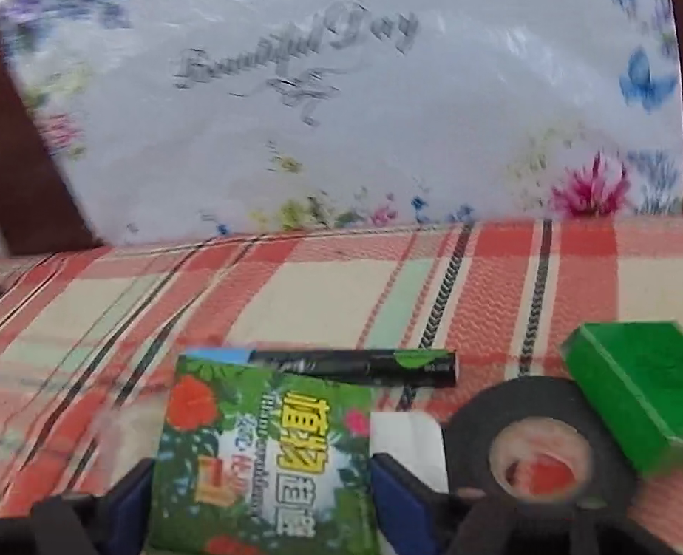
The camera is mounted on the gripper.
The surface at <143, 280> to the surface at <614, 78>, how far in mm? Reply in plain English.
approx 321 millimeters

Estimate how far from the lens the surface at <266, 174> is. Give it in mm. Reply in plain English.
Somewhere near 363 millimeters.

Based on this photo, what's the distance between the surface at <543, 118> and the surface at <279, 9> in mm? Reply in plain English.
The distance is about 160 millimeters.

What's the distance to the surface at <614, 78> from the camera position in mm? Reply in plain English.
It's 259 millimeters away.

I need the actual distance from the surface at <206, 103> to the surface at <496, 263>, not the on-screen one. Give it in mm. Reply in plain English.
That's roughly 207 millimeters.

